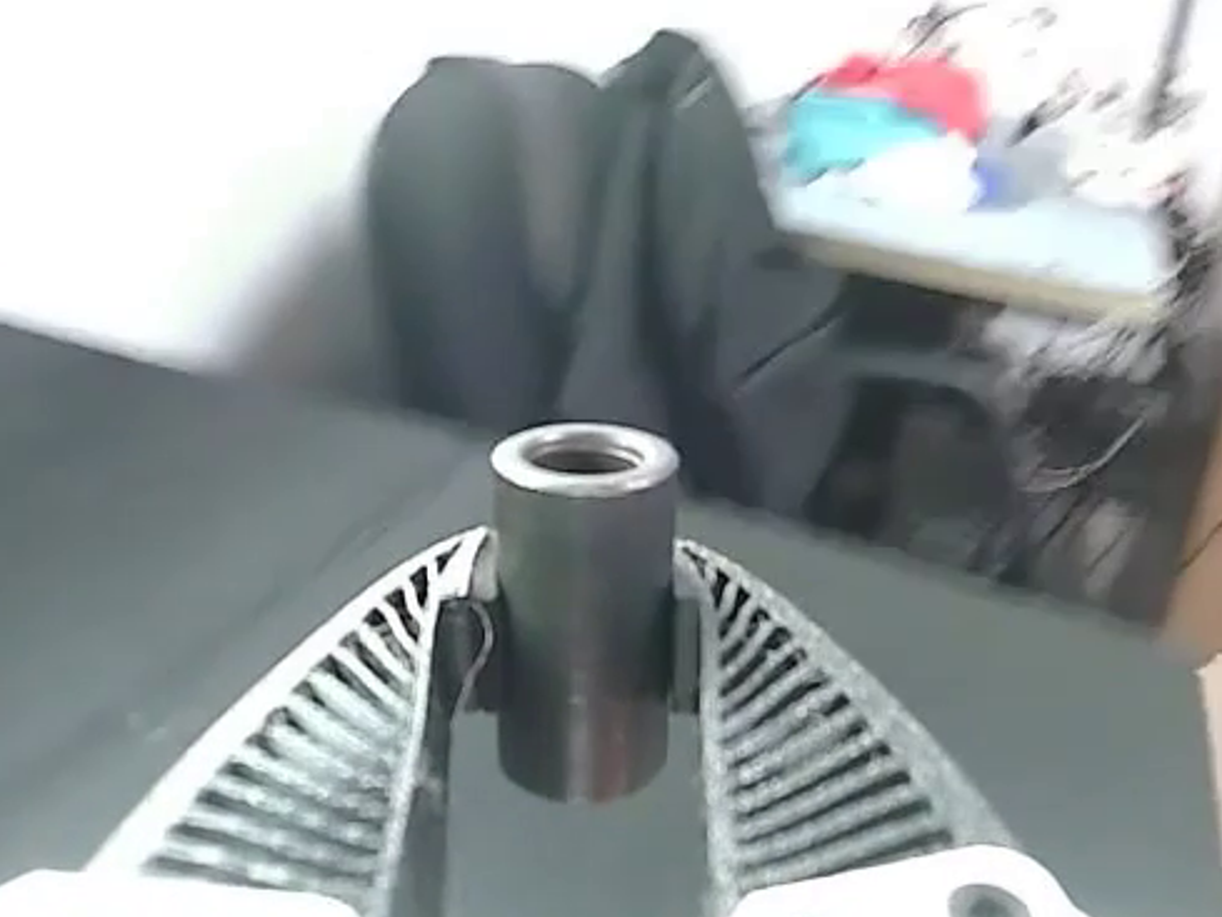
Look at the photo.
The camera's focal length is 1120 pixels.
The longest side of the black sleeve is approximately 4.2 cm.
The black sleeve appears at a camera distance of 11.9 cm.
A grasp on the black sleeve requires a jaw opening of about 1.9 cm.
